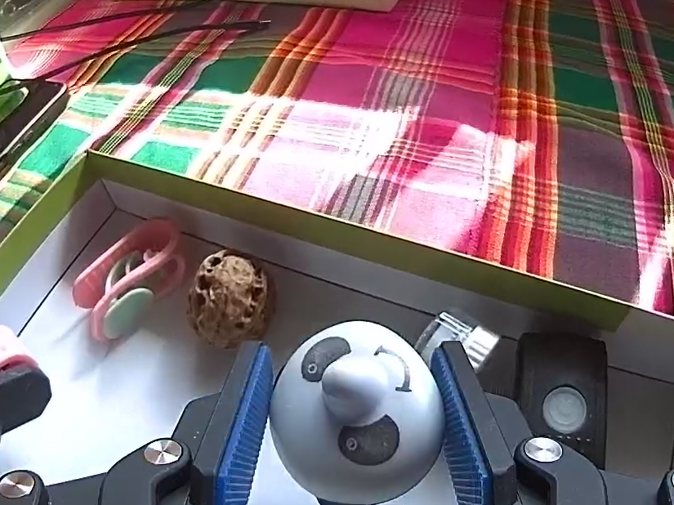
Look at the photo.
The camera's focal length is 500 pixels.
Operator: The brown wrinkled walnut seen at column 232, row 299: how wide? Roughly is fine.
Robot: 1 in.
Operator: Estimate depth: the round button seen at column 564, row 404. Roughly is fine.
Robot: 5 in.
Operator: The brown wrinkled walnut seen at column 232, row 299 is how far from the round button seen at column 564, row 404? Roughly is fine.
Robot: 4 in.
